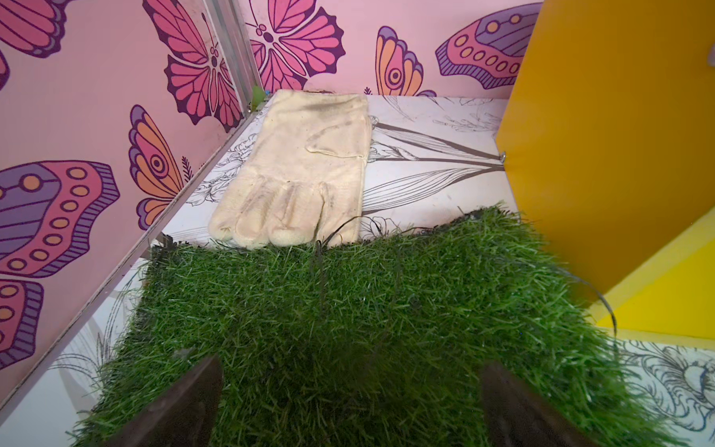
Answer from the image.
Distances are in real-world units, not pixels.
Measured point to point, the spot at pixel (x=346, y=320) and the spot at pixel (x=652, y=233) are 14.5 cm apart.
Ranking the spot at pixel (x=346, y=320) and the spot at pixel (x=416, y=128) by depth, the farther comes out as the spot at pixel (x=416, y=128).
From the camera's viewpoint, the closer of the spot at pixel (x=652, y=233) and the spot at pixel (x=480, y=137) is the spot at pixel (x=652, y=233).
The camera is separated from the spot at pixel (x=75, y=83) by 22.3 cm.
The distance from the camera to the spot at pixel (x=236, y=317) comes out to 16.1 cm.
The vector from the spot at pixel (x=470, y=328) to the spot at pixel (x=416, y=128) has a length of 24.1 cm.
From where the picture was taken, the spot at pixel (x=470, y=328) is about 14.3 cm away.
